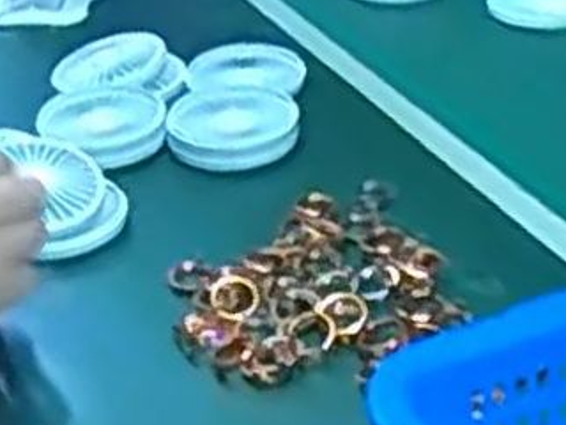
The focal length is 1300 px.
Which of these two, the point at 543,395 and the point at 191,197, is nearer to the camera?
the point at 543,395

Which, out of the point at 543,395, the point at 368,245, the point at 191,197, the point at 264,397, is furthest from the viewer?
the point at 191,197

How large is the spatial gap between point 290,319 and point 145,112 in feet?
0.891

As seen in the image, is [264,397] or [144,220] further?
[144,220]

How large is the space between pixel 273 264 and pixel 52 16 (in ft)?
1.407

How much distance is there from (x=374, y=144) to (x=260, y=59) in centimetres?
14.3

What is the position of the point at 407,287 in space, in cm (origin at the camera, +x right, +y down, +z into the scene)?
(7.0, 4.2, 73.4)

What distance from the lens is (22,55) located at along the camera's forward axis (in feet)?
3.528

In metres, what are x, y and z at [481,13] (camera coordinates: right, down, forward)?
(0.162, -0.162, 1.094)

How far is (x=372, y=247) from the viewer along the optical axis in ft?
2.538

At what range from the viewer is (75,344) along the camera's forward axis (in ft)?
2.435

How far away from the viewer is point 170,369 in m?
0.716

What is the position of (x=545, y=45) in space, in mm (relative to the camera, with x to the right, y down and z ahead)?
(203, -128, 1037)

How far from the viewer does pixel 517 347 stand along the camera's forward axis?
53.5 cm

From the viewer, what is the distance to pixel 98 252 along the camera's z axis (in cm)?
80.1

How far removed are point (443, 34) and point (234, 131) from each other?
26.8 centimetres

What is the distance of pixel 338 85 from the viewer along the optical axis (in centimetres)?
92.8

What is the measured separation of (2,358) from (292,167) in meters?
0.249

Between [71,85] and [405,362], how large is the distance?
503 mm

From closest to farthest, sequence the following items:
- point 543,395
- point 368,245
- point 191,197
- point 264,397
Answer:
point 543,395
point 264,397
point 368,245
point 191,197

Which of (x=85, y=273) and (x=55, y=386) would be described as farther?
(x=85, y=273)

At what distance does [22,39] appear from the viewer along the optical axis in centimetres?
108.2

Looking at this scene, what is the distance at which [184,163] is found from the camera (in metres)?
0.878
